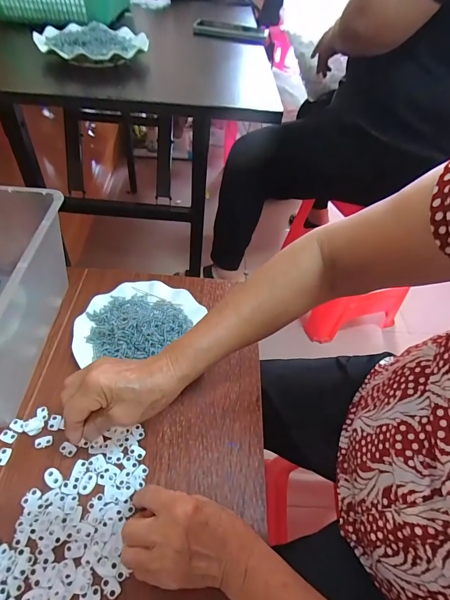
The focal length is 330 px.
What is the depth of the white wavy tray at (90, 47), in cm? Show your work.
Endpoints: (33, 42), (148, 42)
True size ~ 19.4 cm
Size in the image = 148 - 33 = 115 px
Distance from the camera = focal length * true size / size in the image = 330 * 19.4 / 115 = 55.7 cm
